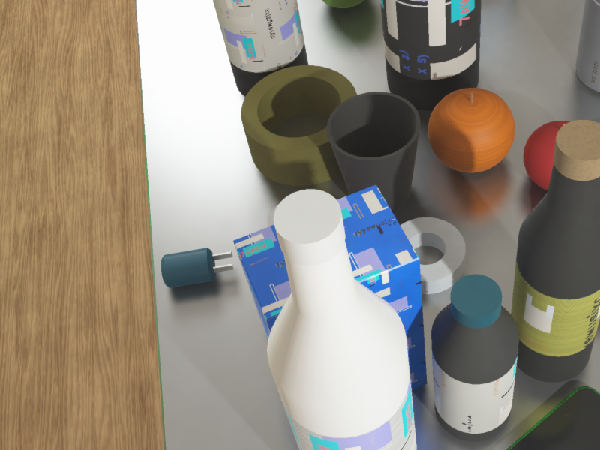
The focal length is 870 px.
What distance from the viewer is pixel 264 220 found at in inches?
30.25

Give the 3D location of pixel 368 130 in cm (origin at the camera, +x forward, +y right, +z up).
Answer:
(75.0, 5.9, 8.2)

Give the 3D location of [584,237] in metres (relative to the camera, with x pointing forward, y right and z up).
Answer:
(0.513, 0.168, -0.007)

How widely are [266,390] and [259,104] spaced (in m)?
0.267

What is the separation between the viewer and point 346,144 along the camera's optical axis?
0.746 meters

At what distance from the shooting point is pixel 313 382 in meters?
0.443

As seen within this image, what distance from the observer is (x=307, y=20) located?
3.026ft

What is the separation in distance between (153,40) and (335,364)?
0.599 metres

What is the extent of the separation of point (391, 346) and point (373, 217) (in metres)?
0.115

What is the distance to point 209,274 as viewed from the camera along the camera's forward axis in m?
0.721

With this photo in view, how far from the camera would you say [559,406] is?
2.031ft

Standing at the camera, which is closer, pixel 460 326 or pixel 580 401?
pixel 460 326

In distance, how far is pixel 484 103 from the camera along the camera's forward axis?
724 millimetres

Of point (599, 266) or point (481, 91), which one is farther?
point (481, 91)

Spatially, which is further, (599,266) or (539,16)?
(539,16)

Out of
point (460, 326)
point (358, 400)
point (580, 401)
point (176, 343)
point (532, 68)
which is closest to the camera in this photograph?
point (358, 400)

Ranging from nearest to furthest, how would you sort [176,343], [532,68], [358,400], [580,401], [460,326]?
1. [358,400]
2. [460,326]
3. [580,401]
4. [176,343]
5. [532,68]

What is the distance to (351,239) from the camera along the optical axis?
53.6 centimetres

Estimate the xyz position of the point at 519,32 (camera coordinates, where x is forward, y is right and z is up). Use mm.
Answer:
(865, 218, 191)

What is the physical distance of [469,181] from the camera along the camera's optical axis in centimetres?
76.2

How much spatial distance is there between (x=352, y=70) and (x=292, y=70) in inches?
3.27

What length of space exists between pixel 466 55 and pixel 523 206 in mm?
147

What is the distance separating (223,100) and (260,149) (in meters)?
0.124
